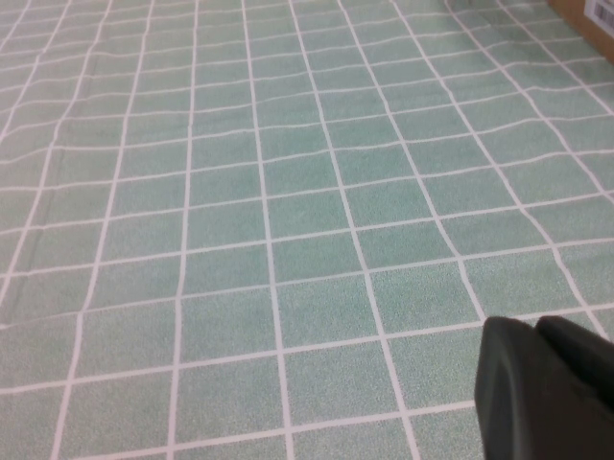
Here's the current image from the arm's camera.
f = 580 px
depth to the spot at 107,323: 26 cm
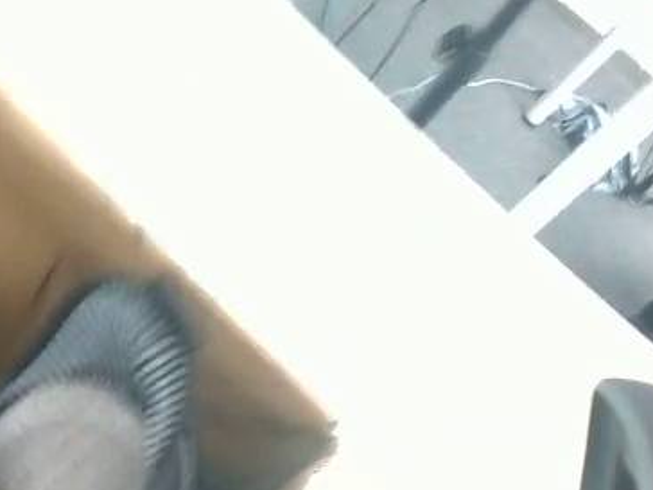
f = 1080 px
depth to the spot at 219,20: 58 cm
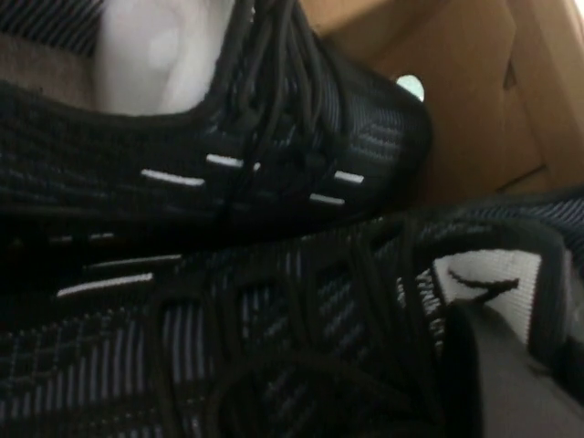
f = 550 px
depth to the spot at 563,417: 7 cm
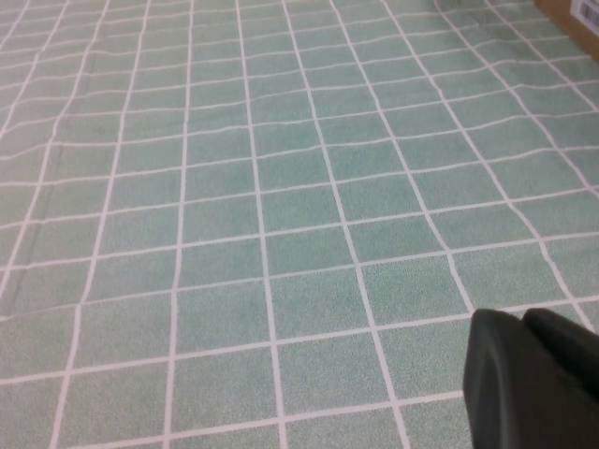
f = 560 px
depth to the spot at 168,208: 31 cm
